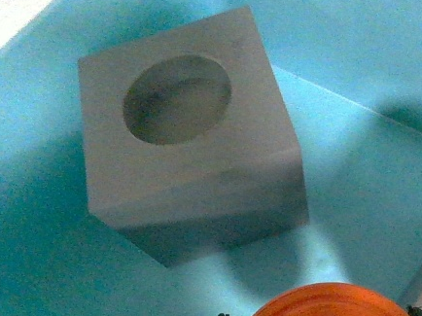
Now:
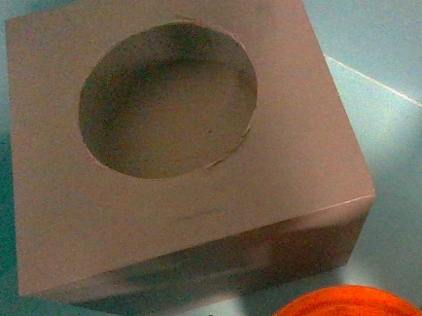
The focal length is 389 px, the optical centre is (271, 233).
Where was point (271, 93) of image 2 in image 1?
[237, 93]
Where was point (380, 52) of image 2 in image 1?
[332, 71]
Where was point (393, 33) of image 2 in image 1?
[337, 58]
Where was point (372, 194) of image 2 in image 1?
[296, 148]
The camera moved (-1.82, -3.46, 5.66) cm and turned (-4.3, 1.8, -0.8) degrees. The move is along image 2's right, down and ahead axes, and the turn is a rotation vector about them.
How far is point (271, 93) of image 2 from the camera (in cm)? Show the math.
In image 1: (237, 93)
Lens distortion: small
With the camera's turn undone = (237, 93) rotated by (4.3, -1.8, 0.8) degrees = (226, 58)
Parallax in x = 226 − 271 = -45 px
Pixels from centre = 226 − 271 = -45 px
Depth = (focal length × move right − pixels from centre × move ahead) / parallax = (389 × (-1.82) − (-45) × 5.66) / (-45) = (-707.98 − (-254.7)) / (-45) = -453.28 / (-45) = 10.1 cm
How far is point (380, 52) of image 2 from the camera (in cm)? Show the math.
In image 1: (332, 71)
Lens distortion: small
With the camera's turn undone = (332, 71) rotated by (4.3, -1.8, 0.8) degrees = (324, 37)
Parallax in x = 324 − 380 = -56 px
Pixels from centre = 324 − 271 = 53 px
Depth = (focal length × move right − pixels from centre × move ahead) / parallax = (389 × (-1.82) − 53 × 5.66) / (-56) = (-707.98 − 299.98) / (-56) = -1007.96 / (-56) = 18.0 cm
